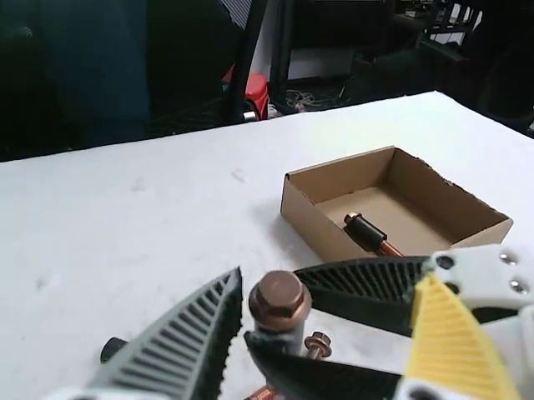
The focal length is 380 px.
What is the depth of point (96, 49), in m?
0.445
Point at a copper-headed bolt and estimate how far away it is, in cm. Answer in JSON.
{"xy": [279, 297], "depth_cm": 12.3}
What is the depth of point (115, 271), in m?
0.316
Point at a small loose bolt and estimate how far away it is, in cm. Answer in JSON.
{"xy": [317, 343], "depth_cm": 26.2}
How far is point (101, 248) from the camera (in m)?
0.335
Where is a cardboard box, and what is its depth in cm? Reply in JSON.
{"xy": [300, 201], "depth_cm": 35.0}
